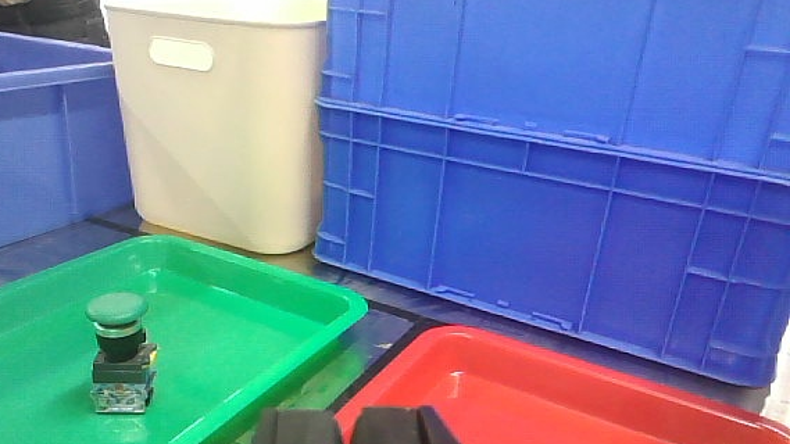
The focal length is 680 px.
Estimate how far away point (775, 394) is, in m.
0.508
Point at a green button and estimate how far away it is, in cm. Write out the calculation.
Position in the image: (118, 308)
Edges: (86, 309), (146, 309)
Span in the image = 146 - 86 = 60 px
Real span: about 3.6 cm
Distance from the camera = focal length * real span / span in the image = 680 * 3.6 / 60 = 40.8 cm
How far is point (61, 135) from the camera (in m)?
0.721
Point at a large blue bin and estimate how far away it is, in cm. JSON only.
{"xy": [14, 153], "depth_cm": 68.1}
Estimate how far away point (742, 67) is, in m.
0.456
